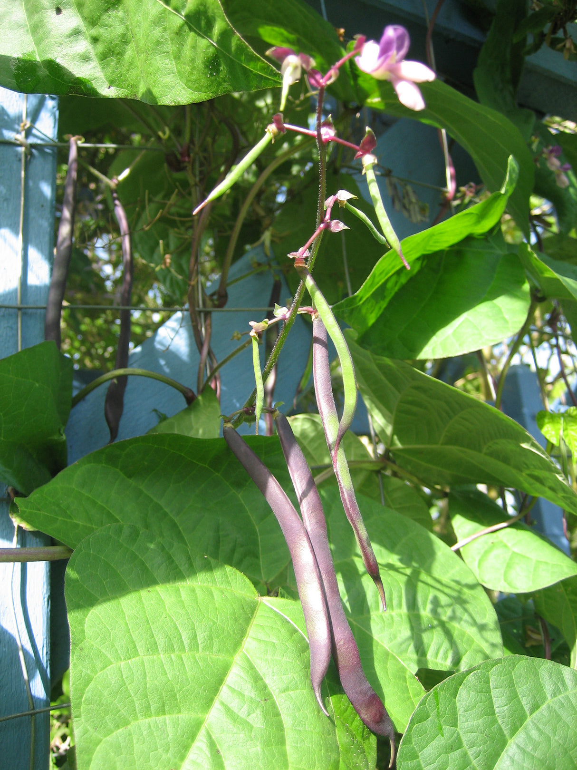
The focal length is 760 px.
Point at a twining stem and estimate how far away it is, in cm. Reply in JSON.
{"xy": [309, 261], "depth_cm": 28.9}
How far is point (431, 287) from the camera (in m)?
0.386
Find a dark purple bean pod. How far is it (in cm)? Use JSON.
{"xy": [333, 597], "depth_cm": 27.5}
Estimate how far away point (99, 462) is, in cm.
33.2
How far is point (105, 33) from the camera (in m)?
0.312
